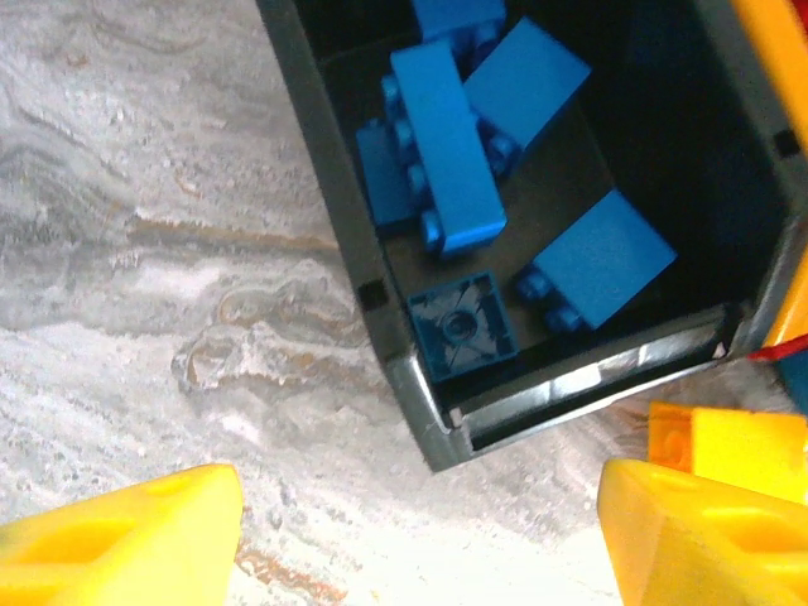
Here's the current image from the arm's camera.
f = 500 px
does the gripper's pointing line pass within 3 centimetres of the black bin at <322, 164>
No.
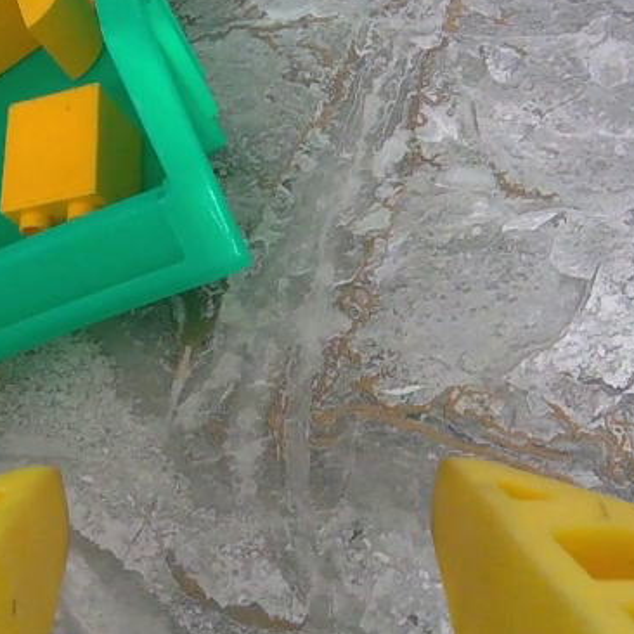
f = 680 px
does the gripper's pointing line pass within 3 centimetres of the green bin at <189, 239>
Yes.
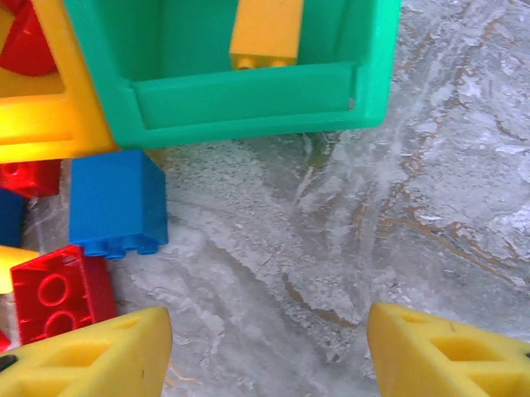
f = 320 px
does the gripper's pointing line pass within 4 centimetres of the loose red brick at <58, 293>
No.
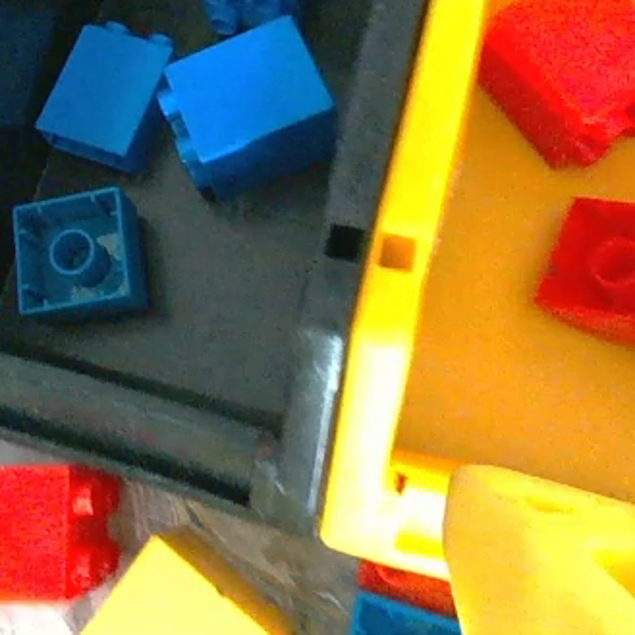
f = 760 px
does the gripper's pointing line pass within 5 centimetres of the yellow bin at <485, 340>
No.
